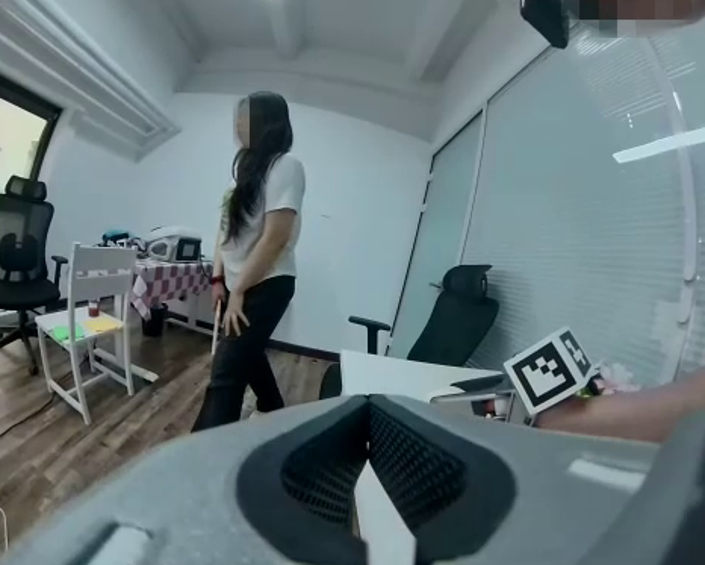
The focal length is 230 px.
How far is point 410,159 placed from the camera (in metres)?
2.22

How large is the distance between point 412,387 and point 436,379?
117 mm

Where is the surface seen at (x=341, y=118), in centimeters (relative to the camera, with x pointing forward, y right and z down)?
(213.2, -14.0, -174.0)

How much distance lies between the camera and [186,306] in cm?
209.9

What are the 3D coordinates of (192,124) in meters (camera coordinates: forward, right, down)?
(1.976, -1.801, -1.751)

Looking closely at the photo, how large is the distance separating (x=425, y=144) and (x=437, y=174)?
1.693ft

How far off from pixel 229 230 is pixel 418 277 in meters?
1.61

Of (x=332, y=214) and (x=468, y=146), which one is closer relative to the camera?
(x=468, y=146)

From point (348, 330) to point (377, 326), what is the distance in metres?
1.08

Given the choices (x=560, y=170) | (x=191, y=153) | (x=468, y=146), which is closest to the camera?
(x=560, y=170)

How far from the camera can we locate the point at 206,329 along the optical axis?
2096 mm

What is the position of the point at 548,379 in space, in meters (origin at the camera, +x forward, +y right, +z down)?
(0.175, 0.198, 0.099)

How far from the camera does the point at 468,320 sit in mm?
892

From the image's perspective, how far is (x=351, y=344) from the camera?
7.647ft

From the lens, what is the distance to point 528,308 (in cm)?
74.5

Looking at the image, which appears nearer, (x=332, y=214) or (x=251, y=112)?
(x=251, y=112)

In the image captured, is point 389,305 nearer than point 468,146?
No

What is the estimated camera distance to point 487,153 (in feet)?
3.89

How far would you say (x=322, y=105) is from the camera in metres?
2.12

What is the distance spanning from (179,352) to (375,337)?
65.16 inches

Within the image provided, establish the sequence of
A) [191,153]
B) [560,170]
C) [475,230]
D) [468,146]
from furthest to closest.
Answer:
[191,153] > [468,146] > [475,230] > [560,170]

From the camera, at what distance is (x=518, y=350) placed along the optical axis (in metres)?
0.74

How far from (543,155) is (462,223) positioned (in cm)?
70.7
